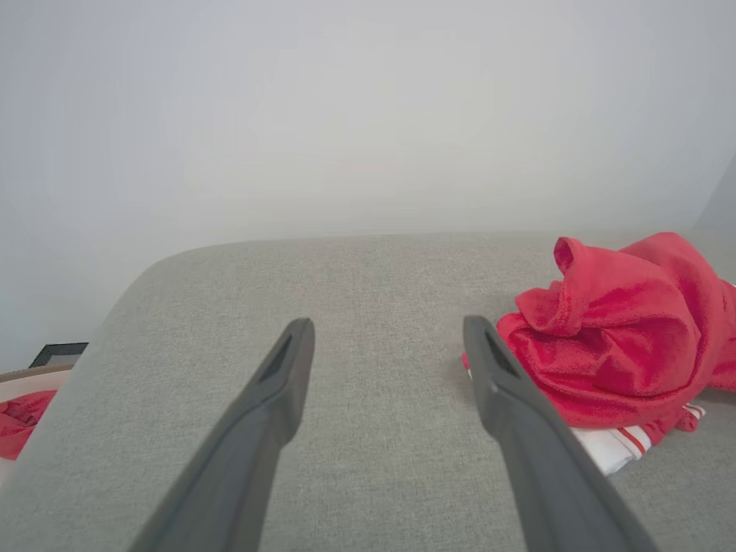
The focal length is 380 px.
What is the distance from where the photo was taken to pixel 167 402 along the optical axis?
30.1 centimetres

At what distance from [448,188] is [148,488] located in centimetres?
55.8

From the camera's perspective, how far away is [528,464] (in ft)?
0.213

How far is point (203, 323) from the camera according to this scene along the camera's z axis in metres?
0.367

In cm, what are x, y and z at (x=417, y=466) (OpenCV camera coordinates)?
(3.3, 12.5, 24.7)

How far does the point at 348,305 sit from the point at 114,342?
22.1 centimetres

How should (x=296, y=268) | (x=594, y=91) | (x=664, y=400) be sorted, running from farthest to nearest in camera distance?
1. (x=594, y=91)
2. (x=296, y=268)
3. (x=664, y=400)

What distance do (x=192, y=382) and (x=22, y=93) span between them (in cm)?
49.7

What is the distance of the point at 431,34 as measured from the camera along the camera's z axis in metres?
0.487

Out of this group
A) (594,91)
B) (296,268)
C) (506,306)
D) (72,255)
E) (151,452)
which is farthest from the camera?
(72,255)

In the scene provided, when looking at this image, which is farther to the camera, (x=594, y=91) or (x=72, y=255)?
(x=72, y=255)

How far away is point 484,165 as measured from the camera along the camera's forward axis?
2.025 ft

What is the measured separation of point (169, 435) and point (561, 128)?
660mm

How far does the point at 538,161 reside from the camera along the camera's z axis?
0.622m

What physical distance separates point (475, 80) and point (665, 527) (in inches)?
21.41

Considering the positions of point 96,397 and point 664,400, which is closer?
point 664,400

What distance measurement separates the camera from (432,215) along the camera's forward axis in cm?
66.8

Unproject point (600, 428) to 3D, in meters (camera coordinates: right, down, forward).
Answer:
(0.151, 0.100, 0.234)

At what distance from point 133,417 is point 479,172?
56.8cm

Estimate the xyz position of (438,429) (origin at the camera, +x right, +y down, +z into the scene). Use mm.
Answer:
(50, 108, 264)

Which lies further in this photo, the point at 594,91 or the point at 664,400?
the point at 594,91

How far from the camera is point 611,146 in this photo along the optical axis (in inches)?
24.21

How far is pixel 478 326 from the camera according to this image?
94 millimetres
